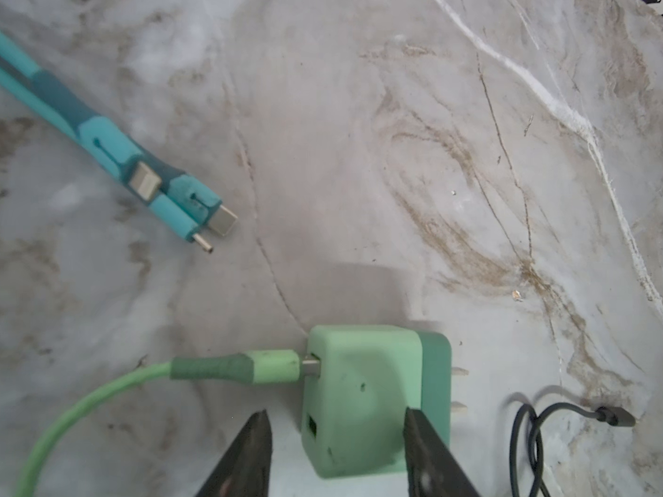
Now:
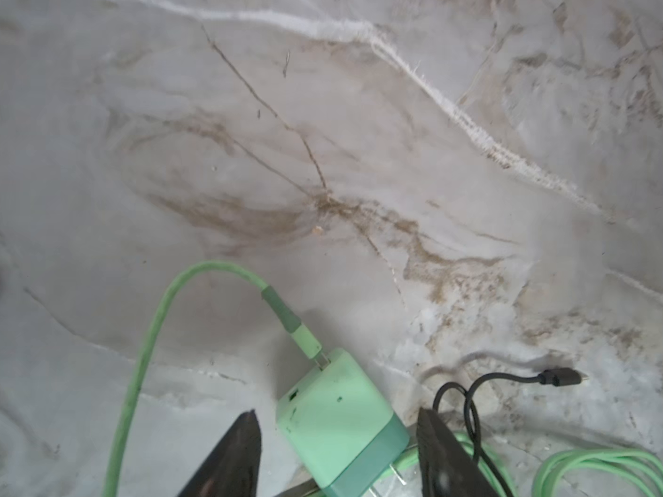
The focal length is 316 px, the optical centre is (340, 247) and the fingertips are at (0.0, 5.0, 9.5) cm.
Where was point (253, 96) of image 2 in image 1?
[499, 140]
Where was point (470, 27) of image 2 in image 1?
[650, 166]
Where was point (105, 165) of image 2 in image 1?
[368, 142]
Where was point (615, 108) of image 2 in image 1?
out of view
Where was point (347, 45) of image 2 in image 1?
[572, 133]
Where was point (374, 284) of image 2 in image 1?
[545, 368]
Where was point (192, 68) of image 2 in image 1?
[460, 88]
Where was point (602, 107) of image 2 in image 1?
out of view
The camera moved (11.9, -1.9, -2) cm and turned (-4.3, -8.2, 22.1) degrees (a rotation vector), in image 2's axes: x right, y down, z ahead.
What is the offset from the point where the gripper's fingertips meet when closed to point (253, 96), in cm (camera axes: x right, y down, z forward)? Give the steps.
Match in image 1: (499, 140)
Lens distortion: small
Corrected for the turn = (499, 140) rotated by (4.3, 8.2, -22.1) degrees = (502, 35)
Disparity in x = 502 - 253 = 249 px
Pixels from centre = 502 - 340 = 162 px
Depth = (focal length * move right - pixels from centre * move ahead) / disparity = (316 * 11.9 - 162 * (-2)) / 249 = (3760.4 - (-324)) / 249 = 4084.4 / 249 = 16.4 cm
Right of the camera: about -4.5 cm
Down from the camera: about -7.4 cm
Offset = (right, down, depth) - fingertips = (-4.5, -7.4, 16.4) - (0.0, 5.0, 9.5) = (-4.5, -12.4, 6.9) cm
Would closing now pinch that exact spot? no
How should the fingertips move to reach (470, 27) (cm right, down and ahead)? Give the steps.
Match in image 1: (650, 166)
Lens distortion: small
Corrected for the turn = (650, 166) rotated by (4.3, 8.2, -22.1) degrees = (695, -21)
Disparity in x = 695 - 470 = 225 px
Pixels from centre = 695 - 340 = 355 px
Depth = (focal length * move right - pixels from centre * move ahead) / disparity = (316 * 11.9 - 355 * (-2)) / 225 = (3760.4 - (-710)) / 225 = 4470.4 / 225 = 19.9 cm
Right of the camera: about 8.2 cm
Down from the camera: about -13.0 cm
Offset = (right, down, depth) - fingertips = (8.2, -13.0, 19.9) - (0.0, 5.0, 9.5) = (8.2, -18.0, 10.4) cm
Would closing now pinch that exact spot? no
